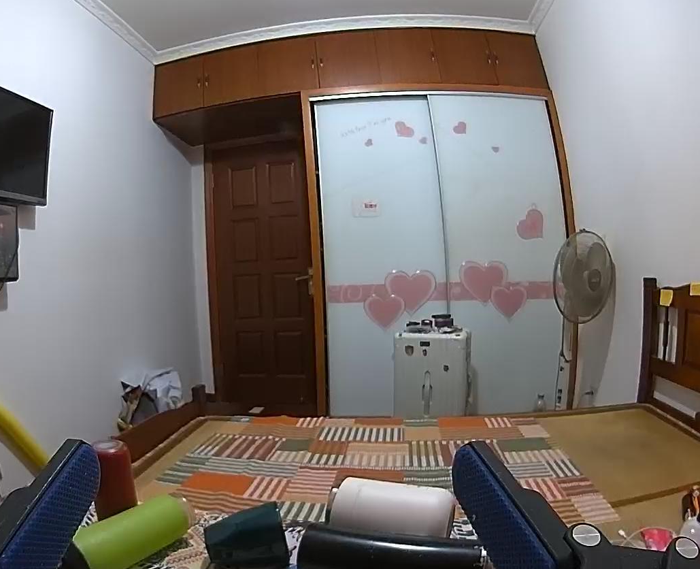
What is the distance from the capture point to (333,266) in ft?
7.761

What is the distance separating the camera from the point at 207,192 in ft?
9.861

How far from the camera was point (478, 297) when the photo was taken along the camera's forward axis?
7.478 ft

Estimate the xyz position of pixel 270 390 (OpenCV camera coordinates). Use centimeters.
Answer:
(-57.0, 76.7, 295.0)

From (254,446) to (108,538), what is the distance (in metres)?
0.936

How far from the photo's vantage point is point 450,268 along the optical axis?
229.5 cm

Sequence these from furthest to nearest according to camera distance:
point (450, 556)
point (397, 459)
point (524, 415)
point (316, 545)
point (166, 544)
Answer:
point (524, 415) > point (397, 459) > point (166, 544) > point (316, 545) > point (450, 556)

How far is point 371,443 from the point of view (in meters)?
1.258

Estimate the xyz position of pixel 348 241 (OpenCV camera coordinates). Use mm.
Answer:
(-5, -242, 2361)

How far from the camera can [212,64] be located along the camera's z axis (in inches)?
93.29

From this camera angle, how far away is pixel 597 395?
75.81 inches

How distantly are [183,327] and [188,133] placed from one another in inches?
55.36

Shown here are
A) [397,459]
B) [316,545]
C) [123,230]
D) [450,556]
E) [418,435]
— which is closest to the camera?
[450,556]

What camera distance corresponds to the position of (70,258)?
5.179 ft

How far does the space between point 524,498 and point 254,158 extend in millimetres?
3177

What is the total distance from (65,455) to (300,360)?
2.908 meters

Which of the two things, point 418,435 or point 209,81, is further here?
point 209,81

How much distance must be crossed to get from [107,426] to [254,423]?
0.901 meters

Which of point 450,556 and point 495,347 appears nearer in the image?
point 450,556

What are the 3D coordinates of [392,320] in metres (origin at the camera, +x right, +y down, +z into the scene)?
(0.235, 0.194, 2.325)

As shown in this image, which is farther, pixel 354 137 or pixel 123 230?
pixel 354 137

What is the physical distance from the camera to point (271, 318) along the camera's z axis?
296.7cm

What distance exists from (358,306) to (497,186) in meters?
1.066
